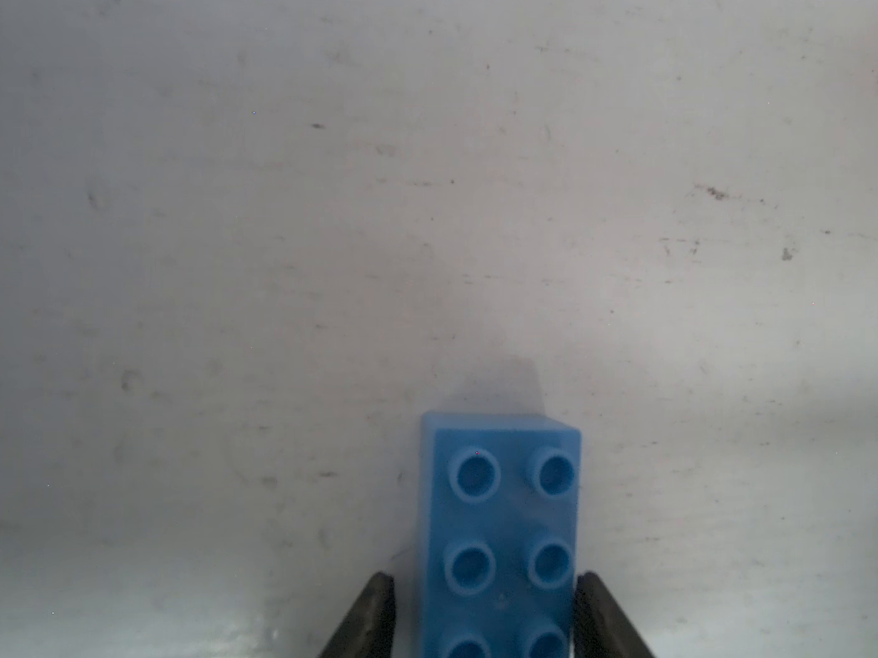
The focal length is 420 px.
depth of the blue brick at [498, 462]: 82 millimetres
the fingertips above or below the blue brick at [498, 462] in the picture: below
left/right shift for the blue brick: right by 3 millimetres
